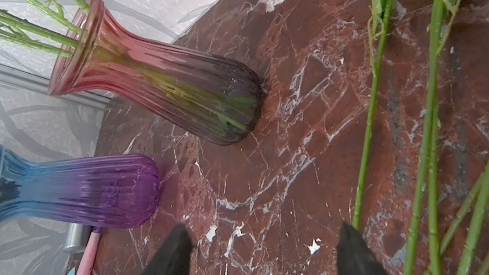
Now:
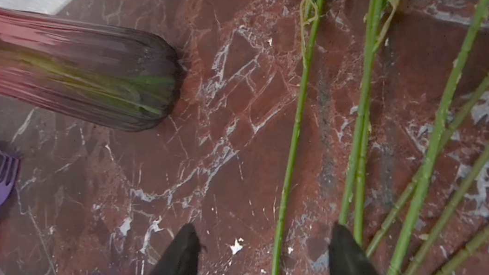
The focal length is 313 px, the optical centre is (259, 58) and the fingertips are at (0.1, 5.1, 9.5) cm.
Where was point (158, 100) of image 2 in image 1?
[243, 117]
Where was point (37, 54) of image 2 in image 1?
[159, 71]
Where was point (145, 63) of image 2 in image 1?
[235, 83]
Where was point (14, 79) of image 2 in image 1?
[142, 88]
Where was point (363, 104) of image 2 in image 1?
[431, 101]
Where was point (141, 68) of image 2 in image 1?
[232, 87]
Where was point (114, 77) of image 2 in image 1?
[211, 92]
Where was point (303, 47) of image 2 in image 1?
[372, 61]
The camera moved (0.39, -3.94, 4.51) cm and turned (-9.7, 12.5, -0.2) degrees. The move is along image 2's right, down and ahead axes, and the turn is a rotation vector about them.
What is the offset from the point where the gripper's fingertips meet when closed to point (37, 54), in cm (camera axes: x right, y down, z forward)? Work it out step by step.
In image 1: (159, 71)
Lens distortion: small
Corrected for the turn = (159, 71) rotated by (9.7, -12.5, 0.2) degrees = (75, 16)
Shift in x = 75 - 37 = 38 px
Pixels from centre = 75 - 259 = -184 px
Depth = (focal length * move right - pixels from centre * move ahead) / shift = (313 * 0.39 - (-184) * 4.51) / 38 = (122.07 - (-829.84)) / 38 = 951.91 / 38 = 25.1 cm
Right of the camera = (x - centre x) * depth / focal length = (37 - 259) * 25.1 / 313 = -17.8 cm
Down from the camera = (y - centre y) * depth / focal length = (54 - 58) * 25.1 / 313 = -0.3 cm
From the fingertips = (right, down, depth) - fingertips = (-17.8, -0.3, 25.1) - (0.1, 5.1, 9.5) = (-17.9, -5.4, 15.6) cm
If I closed now, would that point be between the fingertips? no
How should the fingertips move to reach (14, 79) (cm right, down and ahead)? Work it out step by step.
In image 1: (142, 88)
Lens distortion: small
Corrected for the turn = (142, 88) rotated by (9.7, -12.5, 0.2) degrees = (56, 34)
Shift in y = 34 - 79 = -45 px
Pixels from centre = 34 - 58 = -24 px
Depth = (focal length * move down - pixels from centre * move ahead) / shift = (313 * (-3.94) - (-24) * 4.51) / (-45) = (-1233.22 - (-108.24)) / (-45) = -1124.98 / (-45) = 25.0 cm
Right of the camera: about -19.7 cm
Down from the camera: about 1.5 cm
From the fingertips = (right, down, depth) - fingertips = (-19.7, 1.5, 25.0) - (0.1, 5.1, 9.5) = (-19.8, -3.6, 15.5) cm
If I closed now, would that point be between the fingertips? no
